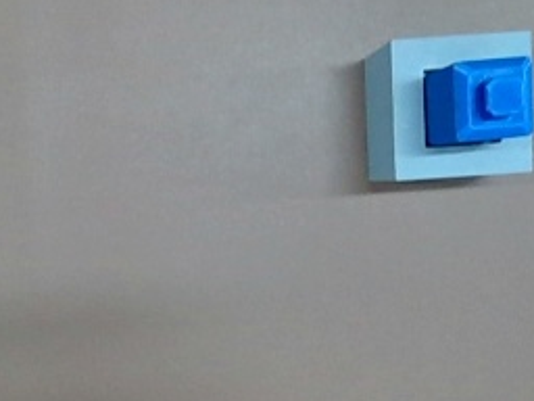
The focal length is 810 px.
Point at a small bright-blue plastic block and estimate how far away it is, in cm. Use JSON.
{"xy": [501, 105], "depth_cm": 47.0}
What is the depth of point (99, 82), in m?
0.589
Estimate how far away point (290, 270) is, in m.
0.606
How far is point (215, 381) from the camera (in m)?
0.616
